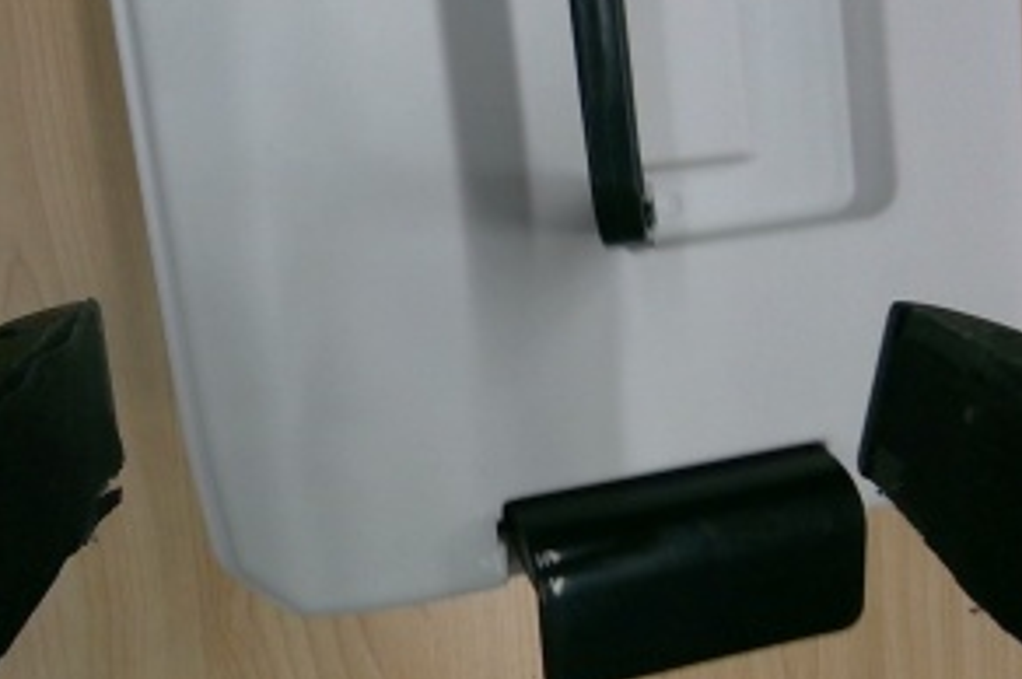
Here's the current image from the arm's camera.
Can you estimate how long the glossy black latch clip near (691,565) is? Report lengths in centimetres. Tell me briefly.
Roughly 6.5 cm.
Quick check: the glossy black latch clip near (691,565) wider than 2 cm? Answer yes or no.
yes
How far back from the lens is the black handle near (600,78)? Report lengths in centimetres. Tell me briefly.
Estimated at 12.7 cm.
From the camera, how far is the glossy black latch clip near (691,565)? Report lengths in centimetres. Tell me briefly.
The depth is 13.9 cm.
